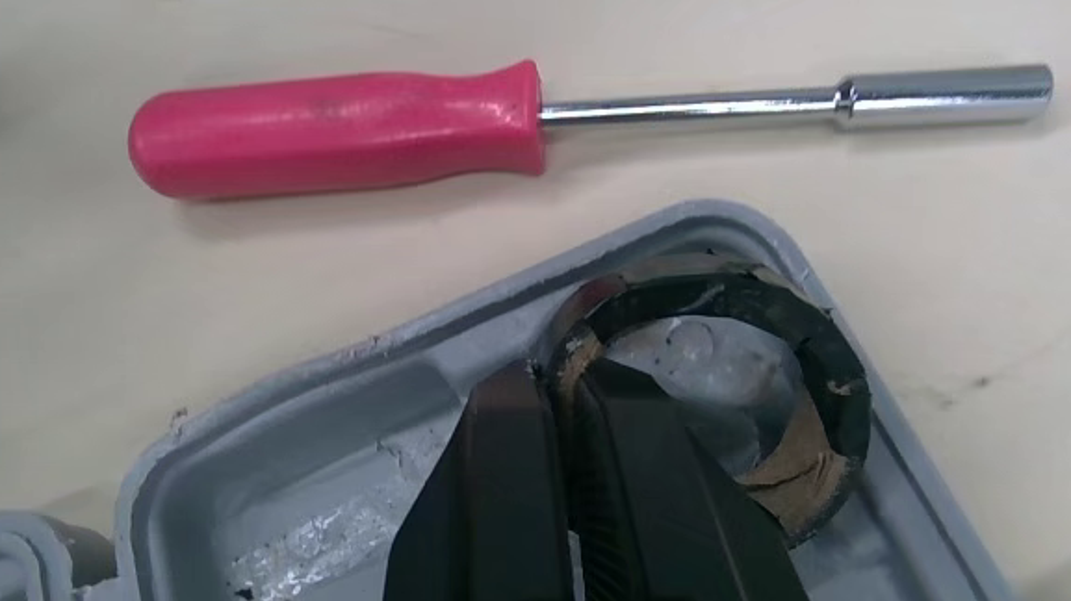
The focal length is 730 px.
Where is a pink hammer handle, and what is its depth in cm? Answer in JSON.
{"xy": [372, 130], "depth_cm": 14.7}
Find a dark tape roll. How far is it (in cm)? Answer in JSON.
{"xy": [804, 479], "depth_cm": 9.9}
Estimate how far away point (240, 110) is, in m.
0.15
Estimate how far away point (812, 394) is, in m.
0.10
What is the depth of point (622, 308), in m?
0.10
